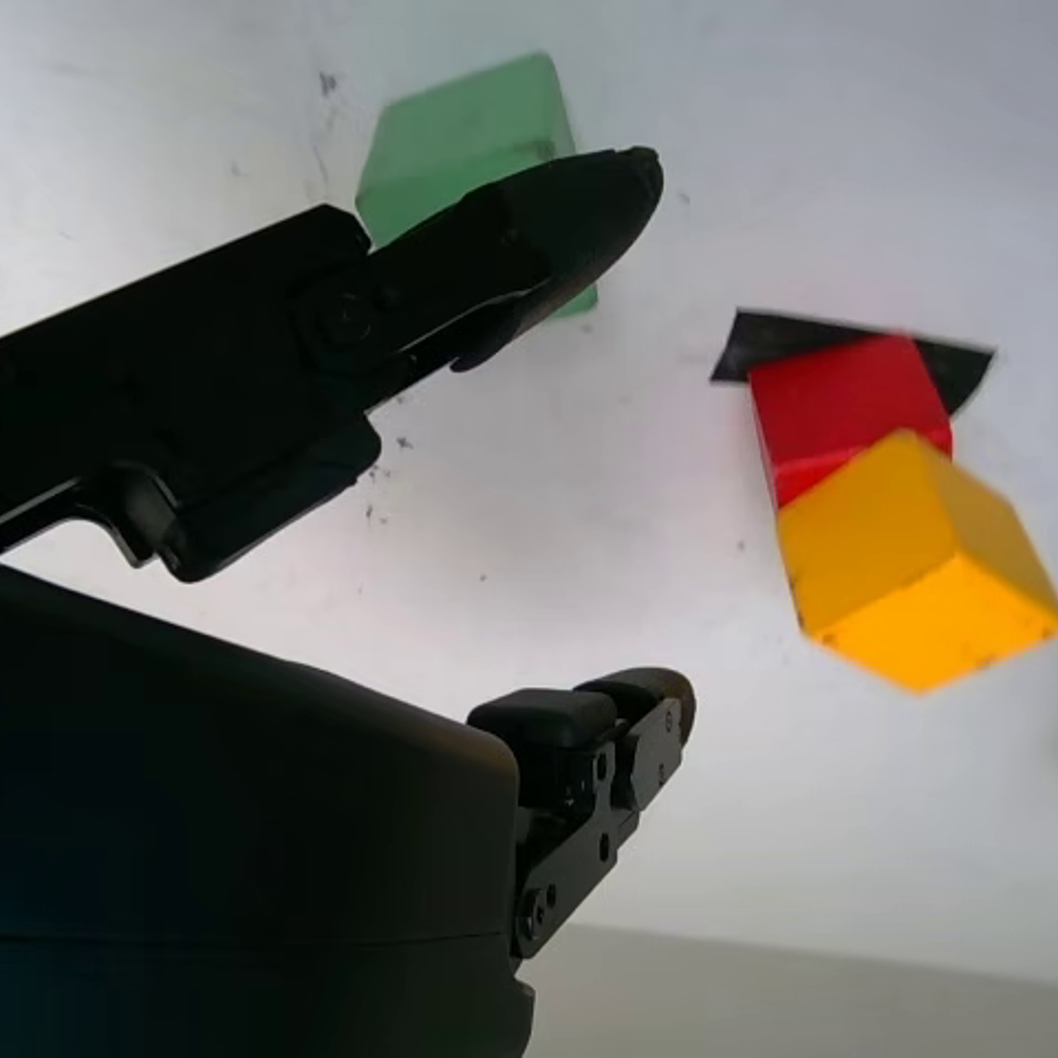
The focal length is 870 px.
**Question:** Which vertical edge of the picture, left or right, is furthest from the yellow block @ column 918, row 578?
A) left
B) right
**Answer:** A

**Question:** To slide the green block @ column 486, row 126 toward the yellow block @ column 918, row 578, which way do I push it, right or left, from the camera's view?
A) left
B) right
**Answer:** B

**Question:** Looking from the bottom of the picture upward, is the yellow block @ column 918, row 578 seen earlier than the green block @ column 486, row 126?
A) no
B) yes
**Answer:** B

